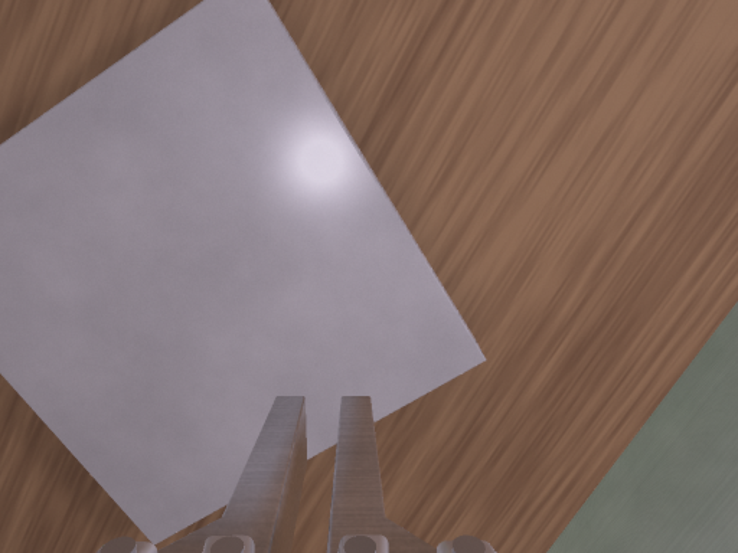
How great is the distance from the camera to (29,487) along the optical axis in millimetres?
310

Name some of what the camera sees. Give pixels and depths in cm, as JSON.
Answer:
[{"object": "box", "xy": [206, 267], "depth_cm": 24.7}]

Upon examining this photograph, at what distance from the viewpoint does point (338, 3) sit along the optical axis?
24.4cm

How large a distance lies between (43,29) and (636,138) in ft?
0.909

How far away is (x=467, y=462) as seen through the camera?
310 mm

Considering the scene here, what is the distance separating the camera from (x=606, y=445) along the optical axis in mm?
308

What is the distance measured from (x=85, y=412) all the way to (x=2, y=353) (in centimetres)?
4.7

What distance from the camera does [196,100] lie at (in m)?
0.227

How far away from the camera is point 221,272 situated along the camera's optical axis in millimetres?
248

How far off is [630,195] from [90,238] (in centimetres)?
25.5

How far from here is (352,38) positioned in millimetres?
248

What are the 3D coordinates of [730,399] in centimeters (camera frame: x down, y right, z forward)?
(13.1, 38.3, 58.2)

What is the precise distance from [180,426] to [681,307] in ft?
0.861

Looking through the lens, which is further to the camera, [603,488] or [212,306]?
[603,488]

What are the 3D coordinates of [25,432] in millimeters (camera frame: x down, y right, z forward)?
(86, -188, 300)

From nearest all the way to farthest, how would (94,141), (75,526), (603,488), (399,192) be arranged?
1. (94,141)
2. (399,192)
3. (75,526)
4. (603,488)

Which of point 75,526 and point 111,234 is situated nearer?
point 111,234

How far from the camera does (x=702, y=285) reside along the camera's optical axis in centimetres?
28.3
